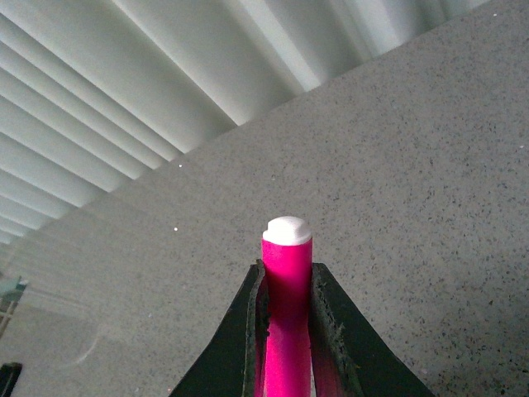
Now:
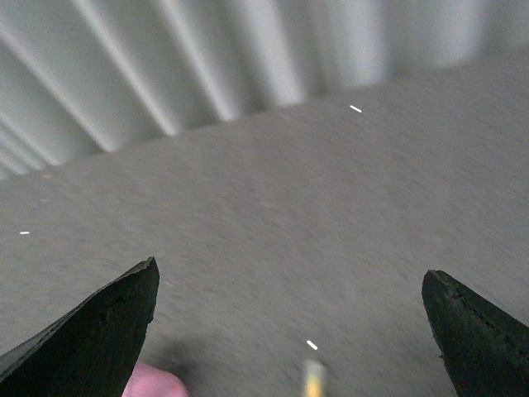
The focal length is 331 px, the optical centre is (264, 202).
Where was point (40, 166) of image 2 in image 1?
[174, 158]
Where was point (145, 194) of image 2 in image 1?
[307, 164]
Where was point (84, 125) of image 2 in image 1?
[215, 98]
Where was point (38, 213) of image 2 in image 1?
[185, 207]
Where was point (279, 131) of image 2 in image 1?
[493, 34]
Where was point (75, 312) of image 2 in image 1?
on the gripper
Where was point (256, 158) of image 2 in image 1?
[467, 81]
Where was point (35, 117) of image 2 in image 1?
[163, 103]
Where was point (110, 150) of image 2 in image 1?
[244, 123]
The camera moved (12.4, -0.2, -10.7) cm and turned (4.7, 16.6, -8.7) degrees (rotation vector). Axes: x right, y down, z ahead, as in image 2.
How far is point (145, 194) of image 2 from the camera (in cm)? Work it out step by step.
Match in image 1: (307, 164)
Lens distortion: small
Corrected for the turn = (307, 164) rotated by (-4.7, -16.6, 8.7) degrees = (214, 191)
Disparity in x = 214 - 145 = 69 px
Pixels from centre = 214 - 264 = -50 px
Depth = (focal length * move right - pixels from centre * move ahead) / disparity = (331 * 12.4 - (-50) * (-10.7)) / 69 = (4104.4 - 535) / 69 = 3569.4 / 69 = 51.7 cm
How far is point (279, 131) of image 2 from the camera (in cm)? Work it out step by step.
Match in image 1: (493, 34)
Lens distortion: small
Corrected for the turn = (493, 34) rotated by (-4.7, -16.6, 8.7) degrees = (384, 111)
Disparity in x = 384 - 279 = 105 px
Pixels from centre = 384 - 264 = 120 px
Depth = (focal length * move right - pixels from centre * move ahead) / disparity = (331 * 12.4 - 120 * (-10.7)) / 105 = (4104.4 - (-1284)) / 105 = 5388.4 / 105 = 51.3 cm
